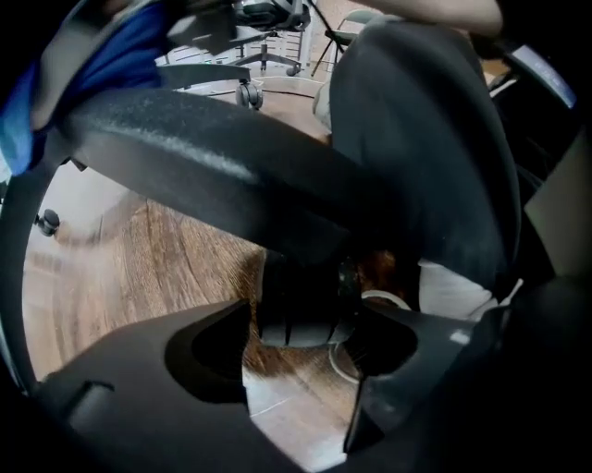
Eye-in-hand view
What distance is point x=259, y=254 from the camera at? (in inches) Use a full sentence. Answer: Point x=259, y=254 has a depth from the camera of 4.9 in.
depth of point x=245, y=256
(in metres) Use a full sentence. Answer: Point x=245, y=256 appears at a camera distance of 0.122 m.
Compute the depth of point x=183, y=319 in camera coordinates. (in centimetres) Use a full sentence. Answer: The z-distance from the camera to point x=183, y=319 is 6.1 cm.
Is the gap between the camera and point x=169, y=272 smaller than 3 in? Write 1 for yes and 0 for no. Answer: 0
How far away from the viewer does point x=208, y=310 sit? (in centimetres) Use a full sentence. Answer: Point x=208, y=310 lies at roughly 8.0 cm from the camera.
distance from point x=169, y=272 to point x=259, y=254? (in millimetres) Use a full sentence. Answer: The actual distance between point x=169, y=272 and point x=259, y=254 is close to 91 mm.
